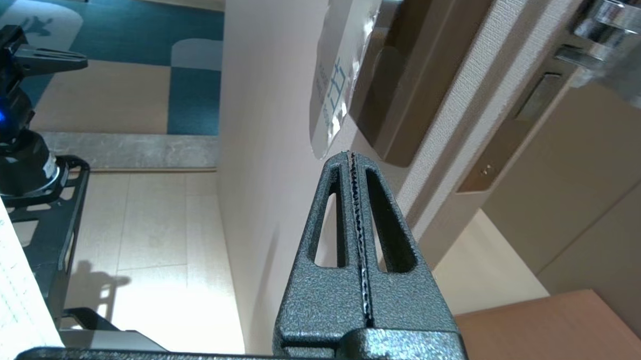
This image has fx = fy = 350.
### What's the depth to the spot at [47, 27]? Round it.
2.1 m.

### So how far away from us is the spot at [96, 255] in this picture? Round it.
1.0 m.

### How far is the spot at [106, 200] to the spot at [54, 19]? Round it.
1.8 m.

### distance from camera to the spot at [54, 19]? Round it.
2.2 m.

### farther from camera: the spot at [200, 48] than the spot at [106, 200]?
Yes.

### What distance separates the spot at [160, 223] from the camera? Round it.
1.2 m.

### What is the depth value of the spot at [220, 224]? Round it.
1.2 m.

